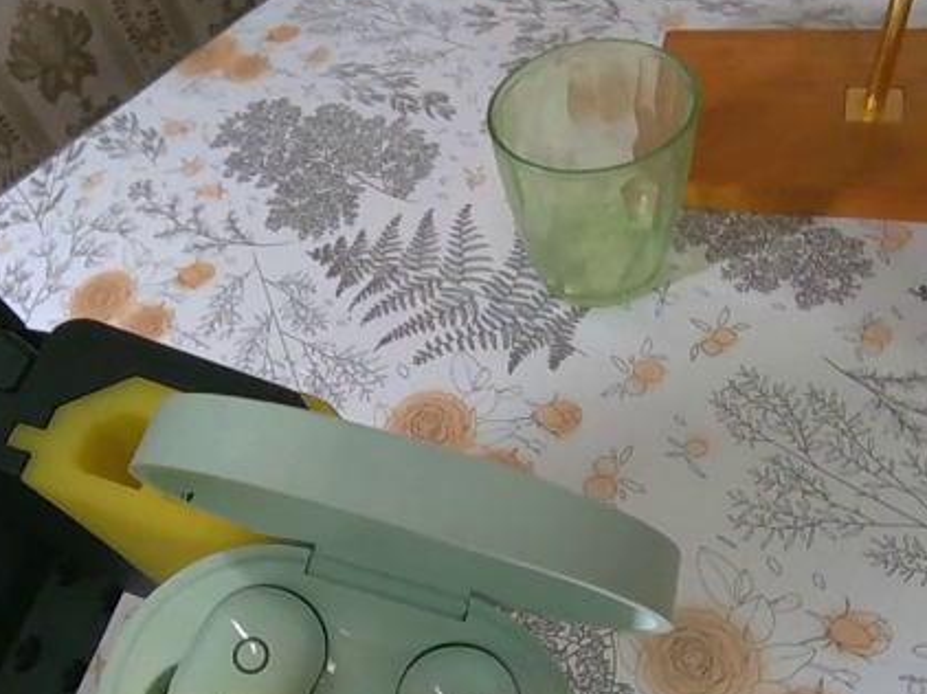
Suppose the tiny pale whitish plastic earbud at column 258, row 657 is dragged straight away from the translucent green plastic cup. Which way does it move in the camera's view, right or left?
left

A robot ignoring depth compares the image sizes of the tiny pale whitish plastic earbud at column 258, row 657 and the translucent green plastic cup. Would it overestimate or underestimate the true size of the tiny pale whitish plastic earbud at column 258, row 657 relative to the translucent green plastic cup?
overestimate

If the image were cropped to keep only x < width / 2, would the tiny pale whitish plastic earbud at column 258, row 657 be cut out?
no

